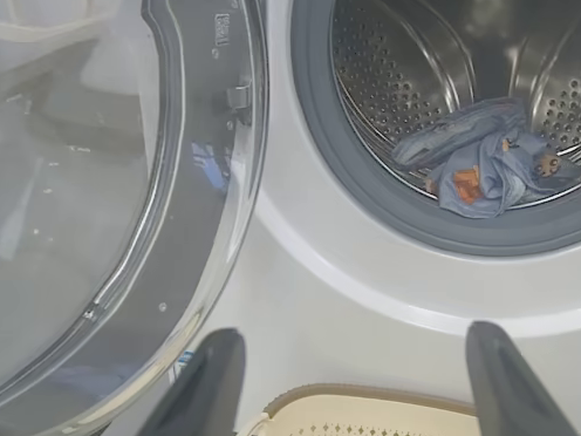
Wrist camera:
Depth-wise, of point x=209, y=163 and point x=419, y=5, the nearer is point x=209, y=163.
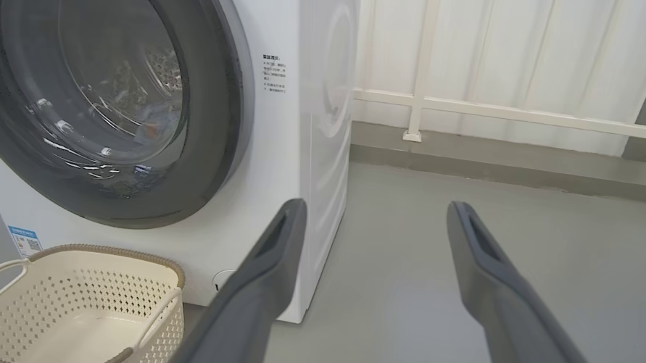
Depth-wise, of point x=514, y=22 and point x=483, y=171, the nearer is point x=514, y=22.
